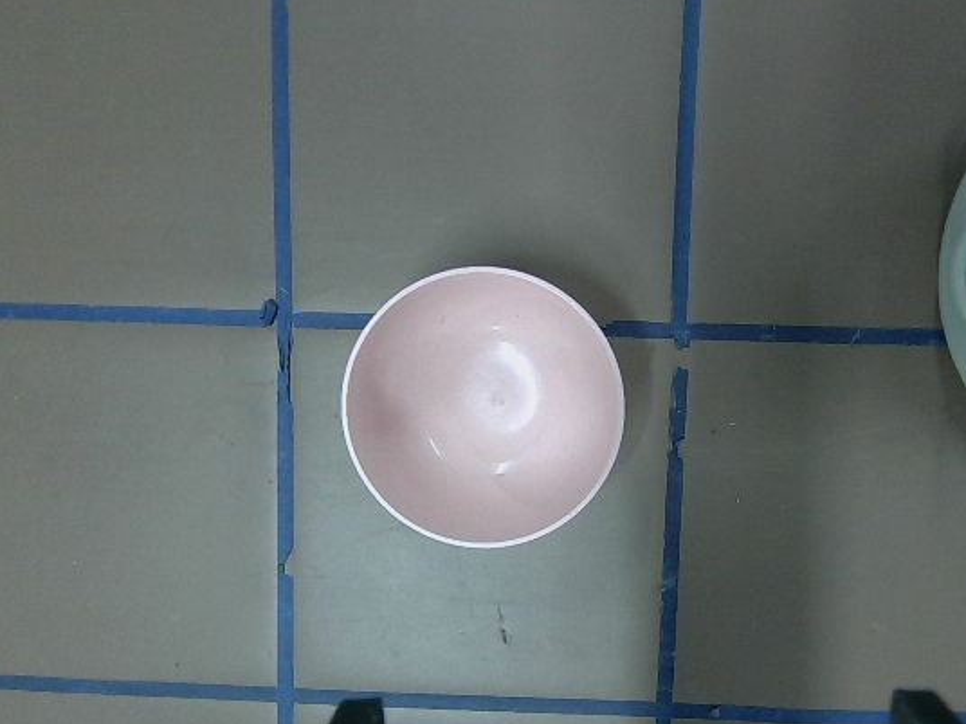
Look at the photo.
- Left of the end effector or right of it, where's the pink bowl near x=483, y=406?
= left
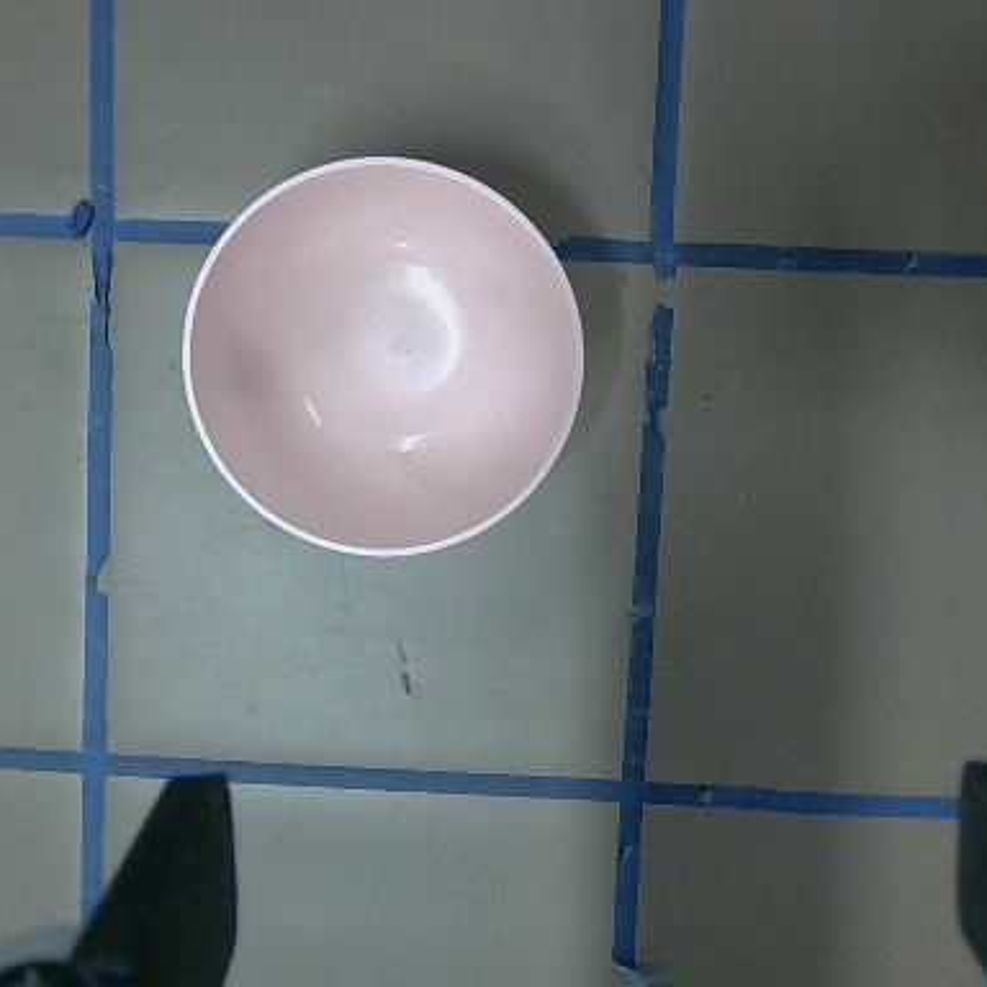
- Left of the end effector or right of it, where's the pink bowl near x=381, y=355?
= left
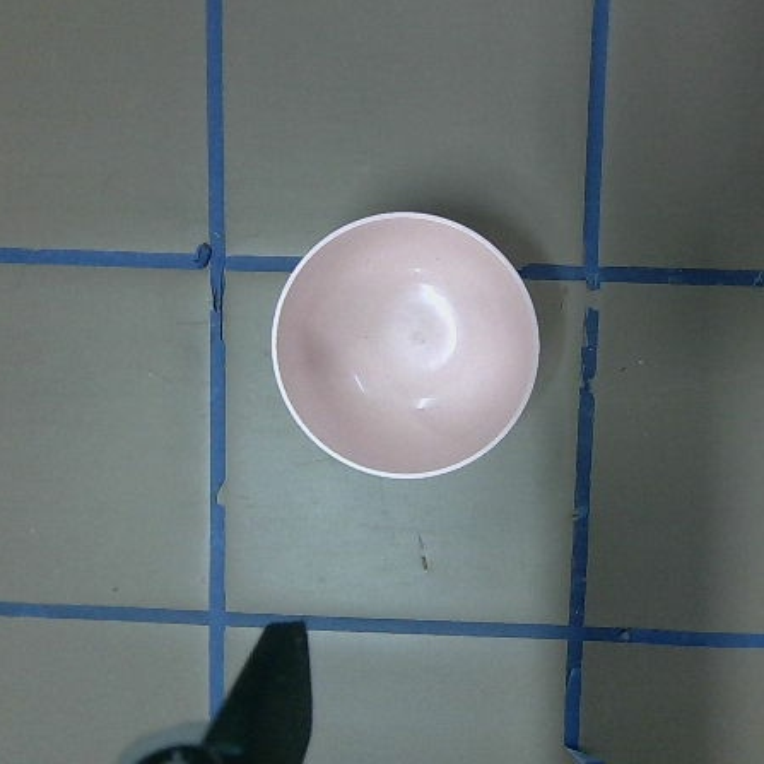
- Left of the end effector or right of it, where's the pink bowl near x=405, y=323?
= left
